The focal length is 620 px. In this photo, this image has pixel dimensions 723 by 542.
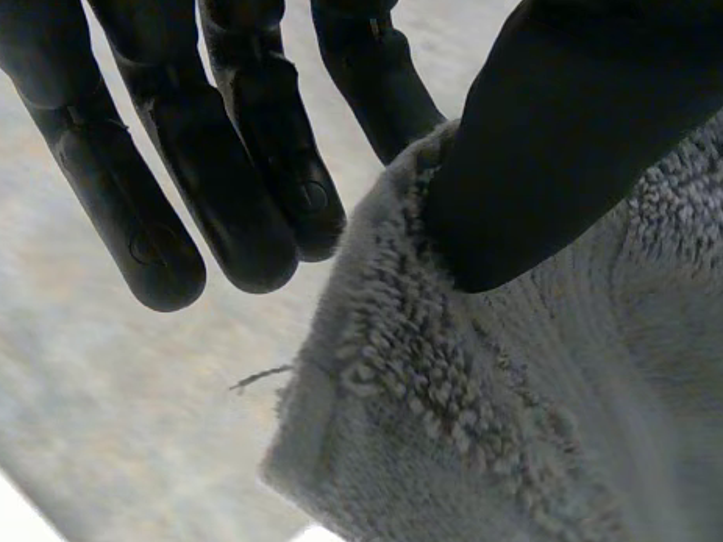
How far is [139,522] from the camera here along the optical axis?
675 mm

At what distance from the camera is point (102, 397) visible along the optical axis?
667mm

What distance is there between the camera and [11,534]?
22.73 inches

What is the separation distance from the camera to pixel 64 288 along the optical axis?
65.9cm

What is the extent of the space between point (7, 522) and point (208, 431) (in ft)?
0.719

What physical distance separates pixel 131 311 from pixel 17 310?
122mm

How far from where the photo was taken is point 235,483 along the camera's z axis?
69.5cm

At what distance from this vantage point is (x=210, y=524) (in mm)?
689

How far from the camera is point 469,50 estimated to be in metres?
0.746

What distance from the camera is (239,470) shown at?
27.40 inches

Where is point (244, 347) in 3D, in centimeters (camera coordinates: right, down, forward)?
(-13.5, 8.8, 69.7)

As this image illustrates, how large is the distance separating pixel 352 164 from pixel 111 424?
0.403 metres

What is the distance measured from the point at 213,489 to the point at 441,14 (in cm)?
61.7

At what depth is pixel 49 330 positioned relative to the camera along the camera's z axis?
2.153 feet

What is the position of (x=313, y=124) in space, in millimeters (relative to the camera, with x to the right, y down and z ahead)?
(-56, -169, 712)

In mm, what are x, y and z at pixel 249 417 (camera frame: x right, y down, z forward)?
(-130, 170, 698)

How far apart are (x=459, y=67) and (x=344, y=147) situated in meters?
0.170

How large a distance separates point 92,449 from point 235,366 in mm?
183
